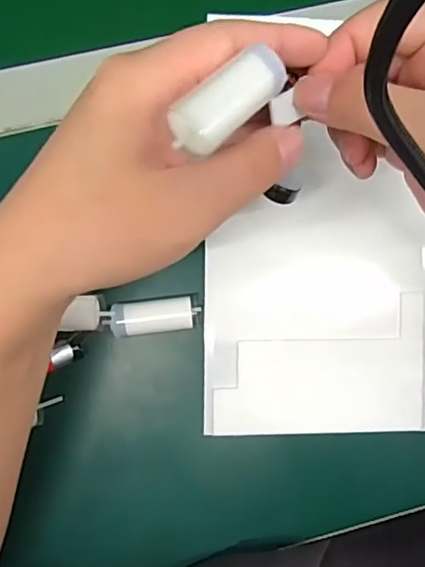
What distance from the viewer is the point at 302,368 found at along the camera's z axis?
0.348 meters

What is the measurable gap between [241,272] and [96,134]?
0.547ft

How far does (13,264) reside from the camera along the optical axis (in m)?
0.203

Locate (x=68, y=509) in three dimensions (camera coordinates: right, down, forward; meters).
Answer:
(-0.086, 0.138, 0.343)

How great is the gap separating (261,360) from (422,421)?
113mm

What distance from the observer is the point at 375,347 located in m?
0.345

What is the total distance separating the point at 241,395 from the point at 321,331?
0.214 feet

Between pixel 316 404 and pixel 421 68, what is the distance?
0.212m

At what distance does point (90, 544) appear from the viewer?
344 millimetres

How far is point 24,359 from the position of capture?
0.236m

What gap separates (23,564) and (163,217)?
9.72 inches

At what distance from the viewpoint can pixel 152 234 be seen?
0.203 m

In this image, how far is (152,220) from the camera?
201 millimetres

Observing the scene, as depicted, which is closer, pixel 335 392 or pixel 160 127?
pixel 160 127

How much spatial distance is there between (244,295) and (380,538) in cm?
17.9

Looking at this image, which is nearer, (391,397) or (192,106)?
(192,106)

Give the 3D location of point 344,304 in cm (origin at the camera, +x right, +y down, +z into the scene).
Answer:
(8.7, 1.4, 34.5)

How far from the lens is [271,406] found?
0.348 meters

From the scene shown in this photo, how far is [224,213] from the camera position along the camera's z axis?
0.208 m

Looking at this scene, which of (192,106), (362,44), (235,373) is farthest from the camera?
(235,373)

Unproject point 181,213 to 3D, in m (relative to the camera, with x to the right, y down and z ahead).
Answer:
(-0.011, -0.026, 0.203)

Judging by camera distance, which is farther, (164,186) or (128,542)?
(128,542)

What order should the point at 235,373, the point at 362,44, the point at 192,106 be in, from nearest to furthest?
the point at 192,106
the point at 362,44
the point at 235,373
